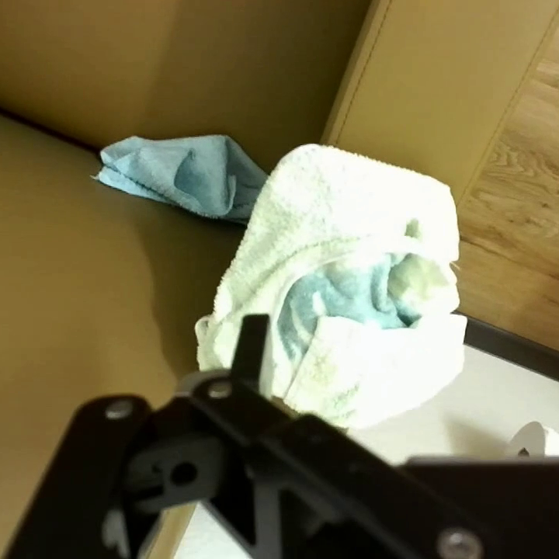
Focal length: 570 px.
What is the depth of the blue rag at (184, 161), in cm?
63.4
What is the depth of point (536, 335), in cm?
122.4
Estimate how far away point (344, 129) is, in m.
0.352
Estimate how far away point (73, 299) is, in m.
0.452
